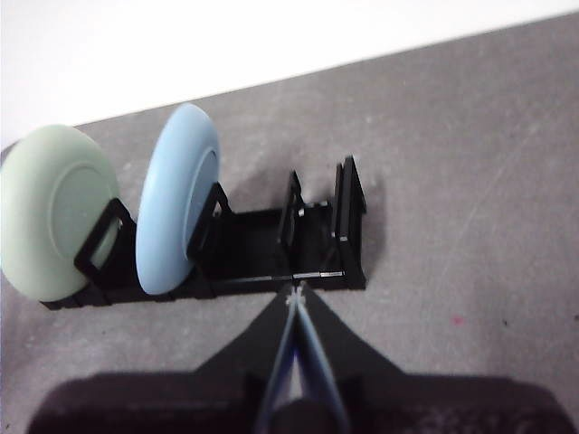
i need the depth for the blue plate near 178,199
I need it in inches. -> 13.7 inches.
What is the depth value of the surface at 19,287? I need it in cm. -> 40.5 centimeters.
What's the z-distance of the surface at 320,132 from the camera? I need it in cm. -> 61.9 centimeters.
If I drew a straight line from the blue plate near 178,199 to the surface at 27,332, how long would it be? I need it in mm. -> 313 millimeters.
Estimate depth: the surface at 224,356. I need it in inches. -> 3.4 inches.
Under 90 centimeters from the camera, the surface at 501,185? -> Yes.
